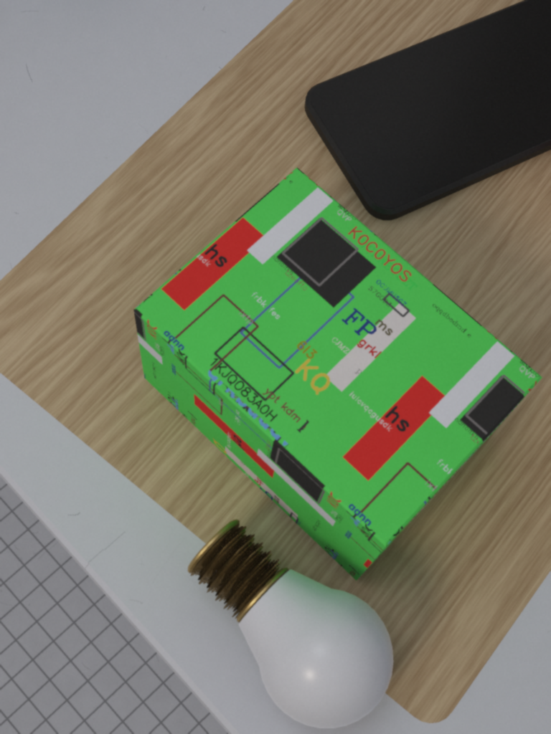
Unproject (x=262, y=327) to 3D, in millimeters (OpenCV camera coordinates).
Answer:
(-4, -13, 335)

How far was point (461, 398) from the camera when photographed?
331 mm

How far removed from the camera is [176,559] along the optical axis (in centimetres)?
37.2

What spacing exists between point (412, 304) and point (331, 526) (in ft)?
0.264

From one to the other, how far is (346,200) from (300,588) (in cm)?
17.6

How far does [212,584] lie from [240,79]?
230mm

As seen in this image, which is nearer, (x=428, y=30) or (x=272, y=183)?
(x=272, y=183)

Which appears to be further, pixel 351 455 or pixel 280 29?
pixel 280 29

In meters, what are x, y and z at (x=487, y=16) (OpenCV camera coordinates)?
(0.097, -0.161, 0.462)

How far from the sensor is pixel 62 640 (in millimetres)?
1012

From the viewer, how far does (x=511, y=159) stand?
0.436 metres

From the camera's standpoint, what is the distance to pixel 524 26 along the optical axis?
18.17 inches

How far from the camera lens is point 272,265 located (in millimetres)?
344

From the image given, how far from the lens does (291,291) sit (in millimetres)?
341

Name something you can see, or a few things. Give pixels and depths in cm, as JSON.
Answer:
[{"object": "box", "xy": [327, 368], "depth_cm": 33.1}]

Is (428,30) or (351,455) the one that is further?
(428,30)

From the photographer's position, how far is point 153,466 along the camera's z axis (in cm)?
38.4

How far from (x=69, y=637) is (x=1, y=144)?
27.36 inches
